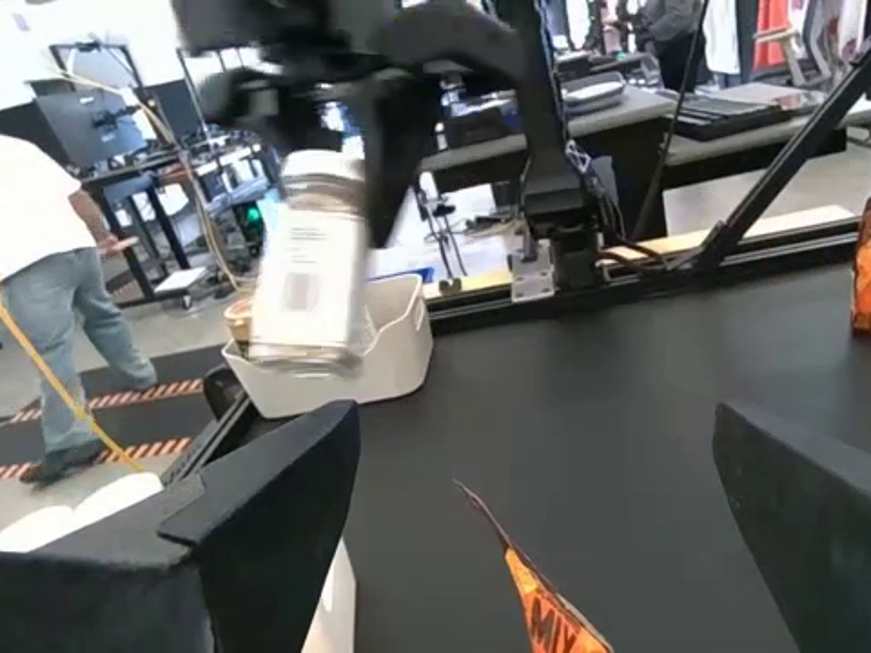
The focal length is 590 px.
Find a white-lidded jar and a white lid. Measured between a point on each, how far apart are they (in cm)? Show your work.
White-lidded jar: at (313, 332), depth ≈ 24.8 cm
White lid: at (309, 162), depth ≈ 27.9 cm
Difference across the image ≈ 8.2 cm
Depth difference = 27.9 − 24.8 = 3.1 cm
Straight-line distance = √(difference across the image² + depth difference²) = √(8.2² + 3.1²) = 8.8 cm
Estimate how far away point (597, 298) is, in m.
0.666
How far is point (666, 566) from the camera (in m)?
0.334
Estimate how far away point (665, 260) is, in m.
0.680
